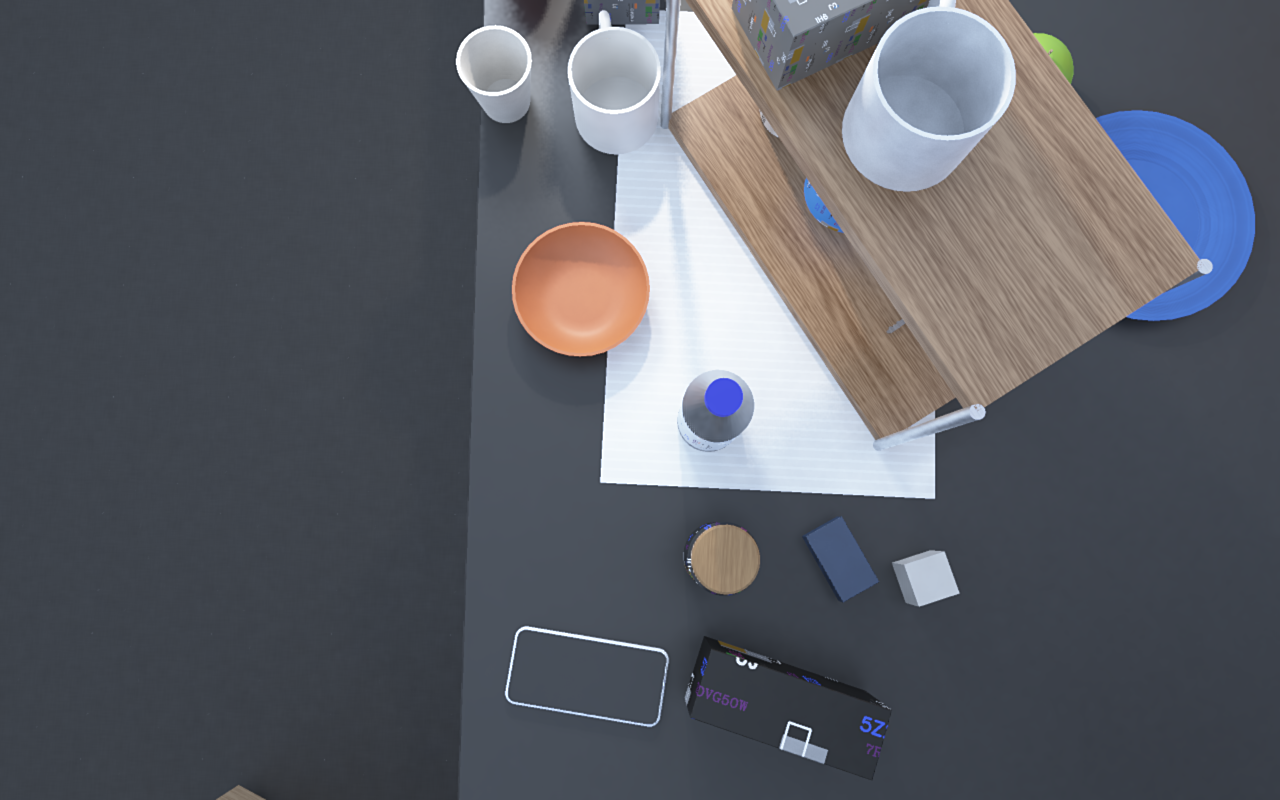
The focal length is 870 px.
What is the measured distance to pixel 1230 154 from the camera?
90.2 cm

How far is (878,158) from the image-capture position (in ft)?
1.96

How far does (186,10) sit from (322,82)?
0.981ft

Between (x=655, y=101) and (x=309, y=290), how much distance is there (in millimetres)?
946

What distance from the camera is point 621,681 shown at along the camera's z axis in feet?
2.69

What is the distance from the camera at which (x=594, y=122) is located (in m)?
0.84

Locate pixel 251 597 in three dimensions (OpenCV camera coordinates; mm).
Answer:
(-660, 336, 1485)

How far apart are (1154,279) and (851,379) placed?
28.7cm

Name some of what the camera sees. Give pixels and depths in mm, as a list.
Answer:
- bowl [580,289]: 876 mm
- cup [497,71]: 896 mm

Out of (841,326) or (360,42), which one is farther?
(360,42)

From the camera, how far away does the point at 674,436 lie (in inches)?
33.84

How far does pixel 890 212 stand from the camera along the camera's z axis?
0.63m

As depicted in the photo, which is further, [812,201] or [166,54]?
[166,54]

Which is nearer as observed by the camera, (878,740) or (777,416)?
(878,740)

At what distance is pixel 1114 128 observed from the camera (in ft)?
2.92

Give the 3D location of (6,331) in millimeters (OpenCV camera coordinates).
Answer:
(-1124, -122, 1550)

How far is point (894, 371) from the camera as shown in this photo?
0.85 meters

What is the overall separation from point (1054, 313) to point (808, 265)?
0.945ft
